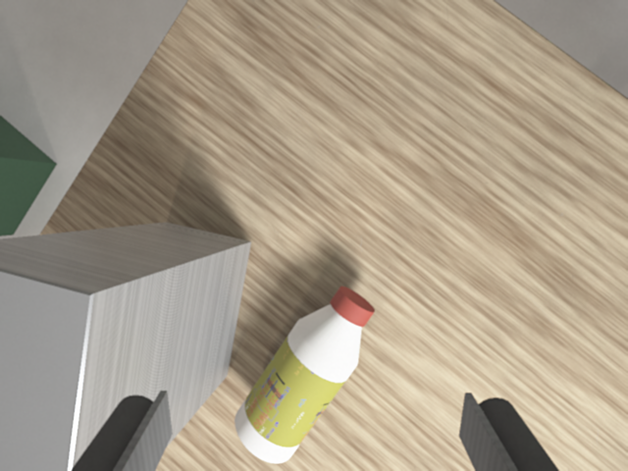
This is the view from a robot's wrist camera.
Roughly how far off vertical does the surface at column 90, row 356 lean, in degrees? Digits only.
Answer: 1
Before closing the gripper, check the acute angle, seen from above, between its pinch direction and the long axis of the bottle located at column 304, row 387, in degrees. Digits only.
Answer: 57
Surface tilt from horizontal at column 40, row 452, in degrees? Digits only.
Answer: 0
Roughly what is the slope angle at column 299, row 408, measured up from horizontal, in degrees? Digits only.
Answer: 17
